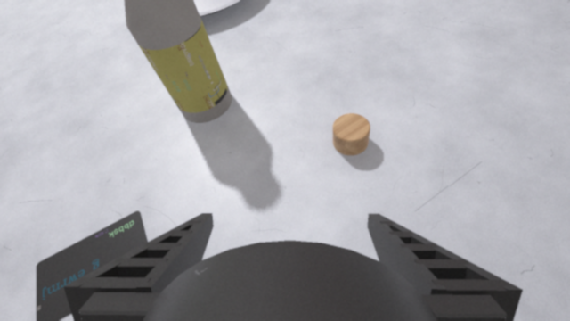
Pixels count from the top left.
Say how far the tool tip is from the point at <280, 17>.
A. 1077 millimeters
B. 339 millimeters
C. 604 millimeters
B

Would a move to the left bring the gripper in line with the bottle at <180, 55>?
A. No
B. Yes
B

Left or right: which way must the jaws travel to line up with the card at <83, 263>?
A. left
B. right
A

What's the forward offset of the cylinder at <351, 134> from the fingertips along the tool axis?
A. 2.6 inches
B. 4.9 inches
B

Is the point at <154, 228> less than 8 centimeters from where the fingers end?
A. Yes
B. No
B

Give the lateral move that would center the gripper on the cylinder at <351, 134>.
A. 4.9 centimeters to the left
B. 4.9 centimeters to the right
B

